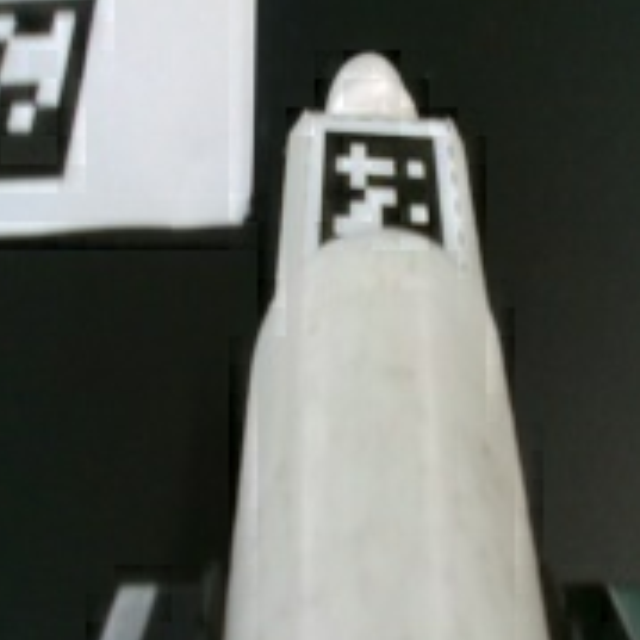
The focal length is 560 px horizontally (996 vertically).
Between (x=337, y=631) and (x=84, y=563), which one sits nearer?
(x=337, y=631)

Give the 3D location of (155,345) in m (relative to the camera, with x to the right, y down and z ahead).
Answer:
(-0.039, 0.003, 0.135)

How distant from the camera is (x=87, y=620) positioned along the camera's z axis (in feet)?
0.369

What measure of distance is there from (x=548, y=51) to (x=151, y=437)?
0.431 ft

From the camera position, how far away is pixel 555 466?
12.1cm

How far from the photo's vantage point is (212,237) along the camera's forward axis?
0.147 m

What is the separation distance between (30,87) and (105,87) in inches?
0.83

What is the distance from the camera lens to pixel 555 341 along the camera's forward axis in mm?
133

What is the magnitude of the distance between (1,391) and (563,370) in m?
0.129

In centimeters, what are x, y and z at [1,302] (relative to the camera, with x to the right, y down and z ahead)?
(-7.7, -0.2, 14.1)

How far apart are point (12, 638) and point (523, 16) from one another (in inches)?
6.55

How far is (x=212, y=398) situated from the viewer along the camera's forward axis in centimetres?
13.0

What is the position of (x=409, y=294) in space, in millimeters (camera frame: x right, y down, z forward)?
(13, -2, 84)

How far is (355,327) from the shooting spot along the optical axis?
8.1 cm

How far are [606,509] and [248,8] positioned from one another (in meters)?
0.131

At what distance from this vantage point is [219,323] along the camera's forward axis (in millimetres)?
137

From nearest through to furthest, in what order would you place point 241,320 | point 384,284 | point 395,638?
point 395,638
point 384,284
point 241,320

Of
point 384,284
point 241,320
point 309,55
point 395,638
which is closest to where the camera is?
point 395,638

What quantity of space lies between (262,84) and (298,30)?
1.8 centimetres

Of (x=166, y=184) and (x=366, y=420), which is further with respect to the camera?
(x=166, y=184)

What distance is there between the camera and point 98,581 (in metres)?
0.115

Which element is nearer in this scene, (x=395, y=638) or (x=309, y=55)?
(x=395, y=638)

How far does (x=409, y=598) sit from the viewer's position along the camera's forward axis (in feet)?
0.214
